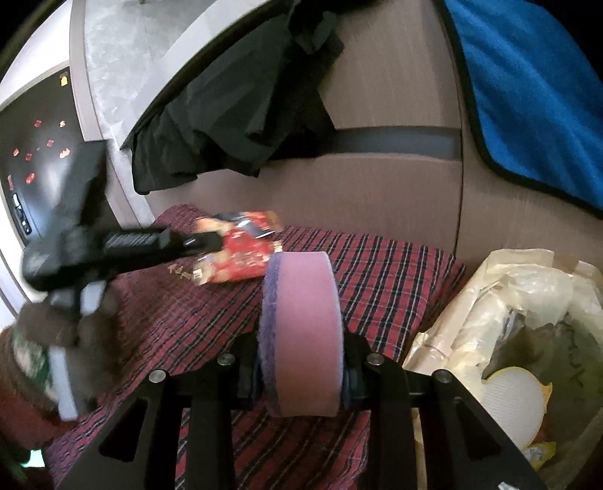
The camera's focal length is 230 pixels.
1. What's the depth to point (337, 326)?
Close to 80 mm.
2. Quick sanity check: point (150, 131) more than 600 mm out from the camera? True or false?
False.
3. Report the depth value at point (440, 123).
I'd estimate 141 mm.
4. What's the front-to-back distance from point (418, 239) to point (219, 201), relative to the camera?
Approximately 190 mm.
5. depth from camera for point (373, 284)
199 mm or so.
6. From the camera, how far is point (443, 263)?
195 mm.
